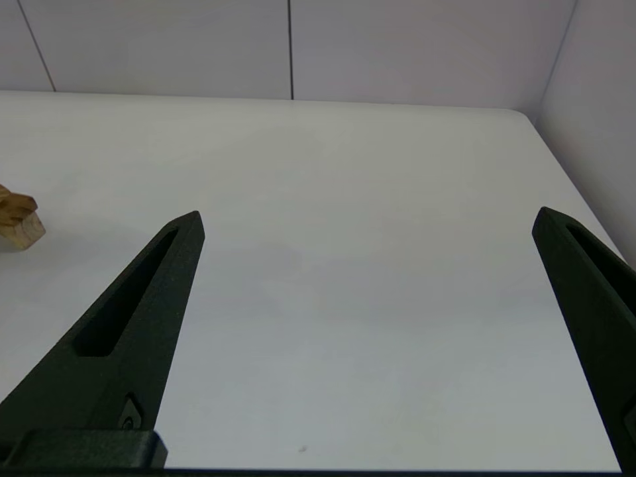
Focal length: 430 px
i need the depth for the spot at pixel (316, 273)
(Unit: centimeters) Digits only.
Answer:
36.1
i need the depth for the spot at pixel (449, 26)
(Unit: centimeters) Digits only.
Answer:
57.5
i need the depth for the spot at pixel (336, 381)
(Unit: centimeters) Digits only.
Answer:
28.0
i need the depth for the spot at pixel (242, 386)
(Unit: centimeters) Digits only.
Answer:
27.8
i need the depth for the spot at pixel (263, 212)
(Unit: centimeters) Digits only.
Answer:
43.0
